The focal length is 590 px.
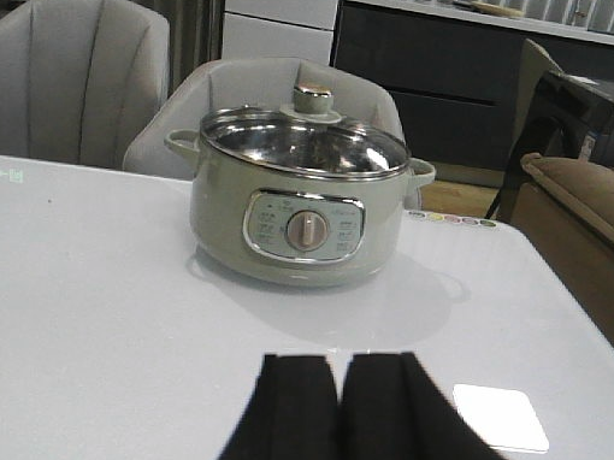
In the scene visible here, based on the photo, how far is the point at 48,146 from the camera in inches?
59.63

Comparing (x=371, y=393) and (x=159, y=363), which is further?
(x=159, y=363)

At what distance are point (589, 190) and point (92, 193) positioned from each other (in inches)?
45.29

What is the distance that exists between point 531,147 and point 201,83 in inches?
61.12

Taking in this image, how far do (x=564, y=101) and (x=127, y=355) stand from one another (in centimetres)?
188.6

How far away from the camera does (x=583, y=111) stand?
6.068ft

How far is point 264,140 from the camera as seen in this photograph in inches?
24.47

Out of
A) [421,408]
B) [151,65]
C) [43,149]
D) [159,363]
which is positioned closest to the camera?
[421,408]

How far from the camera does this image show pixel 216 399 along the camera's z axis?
0.472 m

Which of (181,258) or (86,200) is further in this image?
(86,200)

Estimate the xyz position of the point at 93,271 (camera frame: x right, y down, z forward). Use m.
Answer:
(-0.220, 0.043, 0.625)

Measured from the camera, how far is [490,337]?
0.612 meters

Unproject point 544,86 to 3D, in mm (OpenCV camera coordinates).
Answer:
(880, -532, 2176)

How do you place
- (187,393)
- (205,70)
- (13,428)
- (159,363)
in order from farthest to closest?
(205,70) → (159,363) → (187,393) → (13,428)

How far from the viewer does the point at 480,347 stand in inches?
23.35

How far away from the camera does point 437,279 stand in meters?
0.714

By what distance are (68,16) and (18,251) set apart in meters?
0.993

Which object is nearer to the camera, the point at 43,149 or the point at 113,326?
the point at 113,326

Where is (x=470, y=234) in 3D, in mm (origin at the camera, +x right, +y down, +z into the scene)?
(239, 6, 859)

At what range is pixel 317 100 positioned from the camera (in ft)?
2.108

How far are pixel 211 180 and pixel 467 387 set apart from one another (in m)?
0.322

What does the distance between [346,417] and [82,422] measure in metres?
0.390

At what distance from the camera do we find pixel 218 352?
527 millimetres
